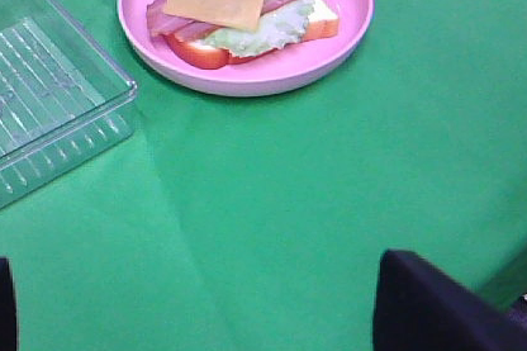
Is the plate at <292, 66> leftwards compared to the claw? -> no
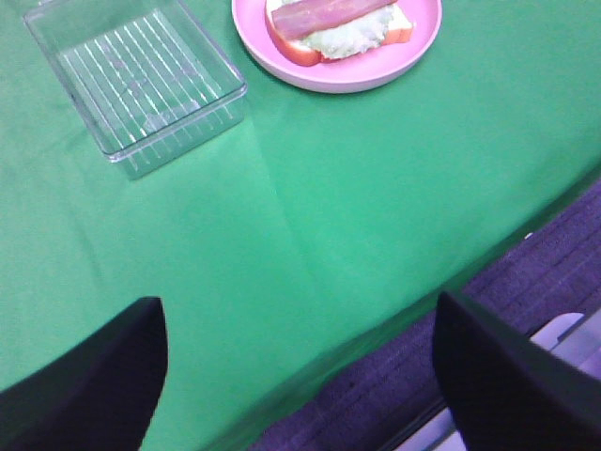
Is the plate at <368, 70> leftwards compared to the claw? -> no
